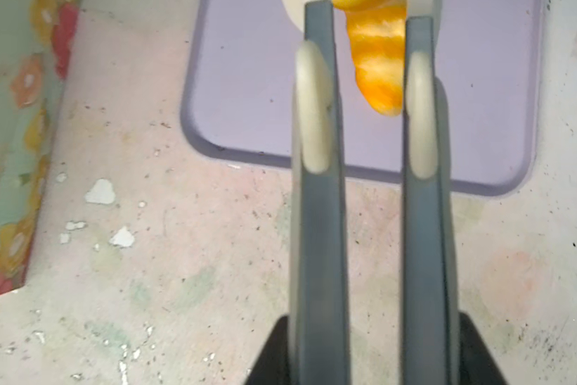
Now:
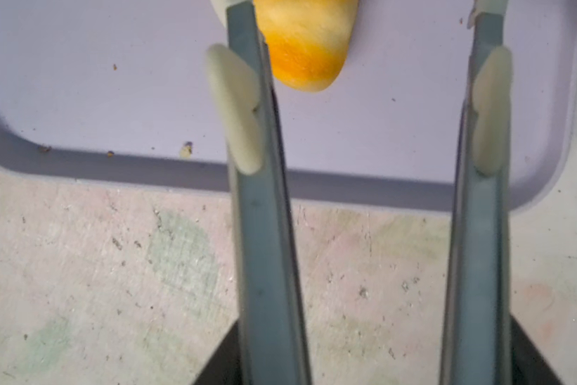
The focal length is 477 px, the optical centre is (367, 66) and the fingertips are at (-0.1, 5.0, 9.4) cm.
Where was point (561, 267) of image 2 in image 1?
[535, 241]
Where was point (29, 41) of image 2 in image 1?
[222, 81]
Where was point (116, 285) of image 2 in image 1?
[251, 243]
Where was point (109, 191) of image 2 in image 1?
[255, 178]
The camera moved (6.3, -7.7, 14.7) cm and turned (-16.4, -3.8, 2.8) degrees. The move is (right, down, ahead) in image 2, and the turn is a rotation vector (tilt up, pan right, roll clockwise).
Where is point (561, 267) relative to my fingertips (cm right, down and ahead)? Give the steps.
Match in image 1: (535, 241)
Lens distortion: small
Without the rotation = (535, 241) rotated by (16.4, 3.8, -2.8) degrees = (566, 91)
Disparity in y = 91 - 267 = -176 px
Pixels from centre = 91 - 66 = 25 px
Depth = (focal length * move down - pixels from centre * move ahead) / disparity = (477 * (-7.7) - 25 * 14.7) / (-176) = (-3672.9 - 367.5) / (-176) = -4040.4 / (-176) = 23.0 cm
Right of the camera: about 9.4 cm
Down from the camera: about 9.0 cm
Offset = (right, down, depth) - fingertips = (9.4, 9.0, 23.0) - (-0.1, 5.0, 9.4) = (9.5, 4.0, 13.6) cm
Between the fingers? no
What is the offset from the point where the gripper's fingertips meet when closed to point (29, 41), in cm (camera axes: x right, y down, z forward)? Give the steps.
Match in image 1: (222, 81)
Lens distortion: small
Without the rotation = (222, 81) rotated by (16.4, 3.8, -2.8) degrees = (250, -51)
Disparity in x = 250 - 29 = 221 px
Pixels from centre = 250 - 367 = -117 px
Depth = (focal length * move right - pixels from centre * move ahead) / disparity = (477 * 6.3 - (-117) * 14.7) / 221 = (3005.1 - (-1719.9)) / 221 = 4725 / 221 = 21.4 cm
Right of the camera = (x - centre x) * depth / focal length = (29 - 367) * 21.4 / 477 = -15.2 cm
Down from the camera = (y - centre y) * depth / focal length = (41 - 66) * 21.4 / 477 = -1.1 cm
Offset = (right, down, depth) - fingertips = (-15.2, -1.1, 21.4) - (-0.1, 5.0, 9.4) = (-15.1, -6.1, 12.0) cm
Between the fingers? no
